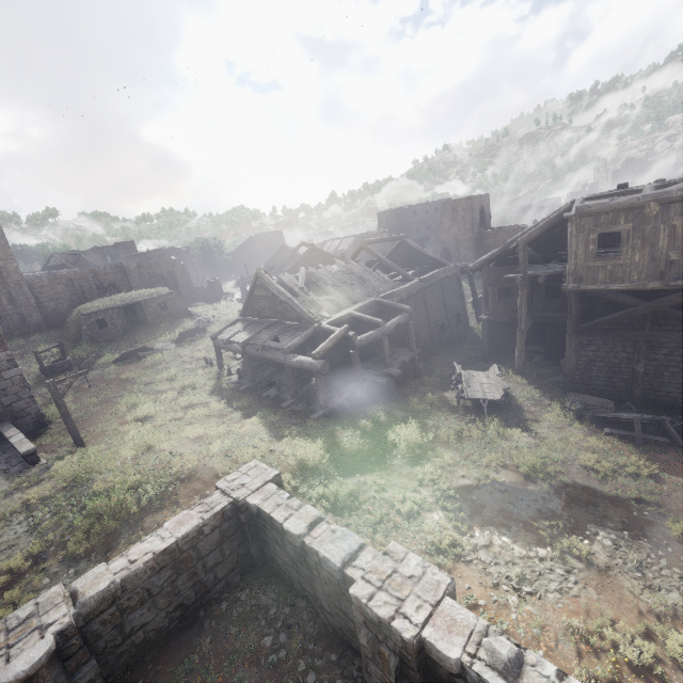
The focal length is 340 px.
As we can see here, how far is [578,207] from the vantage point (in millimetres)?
13023

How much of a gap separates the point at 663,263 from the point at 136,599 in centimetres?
1825

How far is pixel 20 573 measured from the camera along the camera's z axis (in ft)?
30.8

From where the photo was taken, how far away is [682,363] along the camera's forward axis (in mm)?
14180

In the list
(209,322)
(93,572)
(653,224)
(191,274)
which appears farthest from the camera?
(191,274)

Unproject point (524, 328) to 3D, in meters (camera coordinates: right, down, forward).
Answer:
(9.45, -0.69, 17.64)

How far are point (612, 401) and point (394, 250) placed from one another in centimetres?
1996

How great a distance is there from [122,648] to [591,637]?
963 cm

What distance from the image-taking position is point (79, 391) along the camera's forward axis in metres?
23.0

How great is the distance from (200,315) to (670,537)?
118 feet

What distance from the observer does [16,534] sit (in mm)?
10398

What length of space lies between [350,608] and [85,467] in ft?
37.3

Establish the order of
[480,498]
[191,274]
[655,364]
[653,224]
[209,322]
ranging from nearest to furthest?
[480,498] < [653,224] < [655,364] < [209,322] < [191,274]

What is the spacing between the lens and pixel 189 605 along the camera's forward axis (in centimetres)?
801

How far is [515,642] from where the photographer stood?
4855mm

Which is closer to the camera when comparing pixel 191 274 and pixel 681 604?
pixel 681 604

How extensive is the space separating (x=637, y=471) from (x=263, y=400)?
1641cm

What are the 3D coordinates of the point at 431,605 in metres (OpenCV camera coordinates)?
(1.44, 4.21, 5.44)

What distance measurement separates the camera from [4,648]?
589 cm

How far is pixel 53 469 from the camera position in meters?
13.2

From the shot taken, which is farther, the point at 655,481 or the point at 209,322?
the point at 209,322

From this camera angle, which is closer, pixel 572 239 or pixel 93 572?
pixel 93 572

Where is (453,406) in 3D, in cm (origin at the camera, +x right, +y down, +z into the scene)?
(523, 303, 1602)
